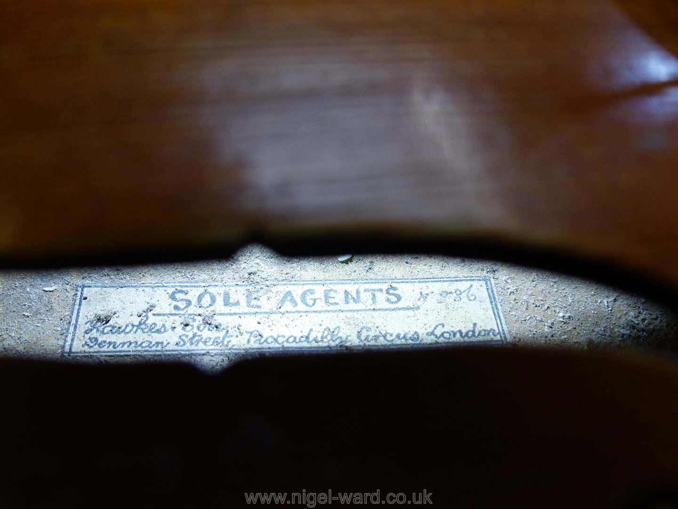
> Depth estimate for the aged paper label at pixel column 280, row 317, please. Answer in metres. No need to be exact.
It's roughly 0.09 metres from the lens.
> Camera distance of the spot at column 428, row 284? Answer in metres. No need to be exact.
The camera is 0.10 metres from the spot at column 428, row 284.
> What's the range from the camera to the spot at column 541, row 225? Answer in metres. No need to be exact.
Approximately 0.04 metres.
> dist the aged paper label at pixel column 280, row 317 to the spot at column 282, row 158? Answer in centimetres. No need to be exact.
Around 5 centimetres.
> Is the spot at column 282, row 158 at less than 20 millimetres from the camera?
No.
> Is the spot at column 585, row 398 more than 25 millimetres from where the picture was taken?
Yes.
